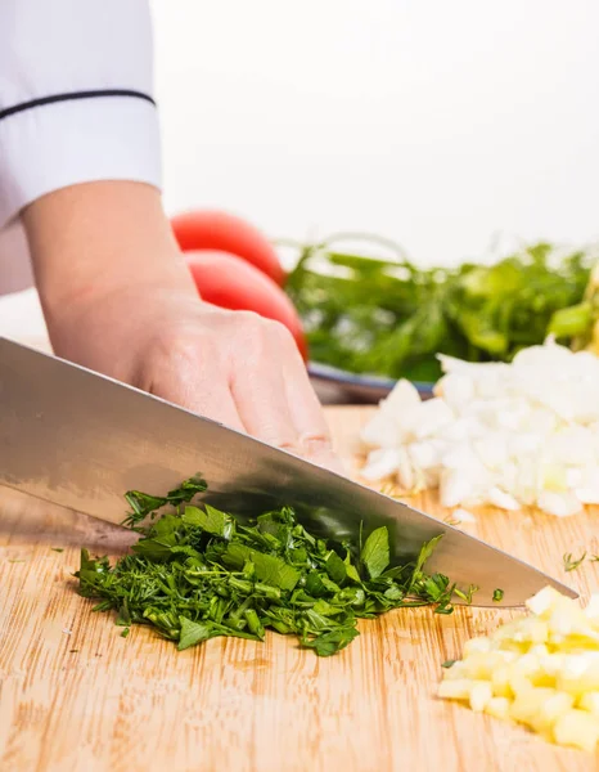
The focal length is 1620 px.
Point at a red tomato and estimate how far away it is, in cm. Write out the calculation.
Pixel: (243, 290)
Opposite edges: (185, 254), (305, 339)
Size in the image = √((305 − 185)² + (339 − 254)²) = 147 px
Physical size ≈ 6.5 cm
Depth = focal length × physical size / size in the image = 1620 × 6.5 / 147 = 71.6 cm
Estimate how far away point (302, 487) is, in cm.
47.1
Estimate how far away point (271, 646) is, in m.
0.447
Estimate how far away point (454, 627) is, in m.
0.458
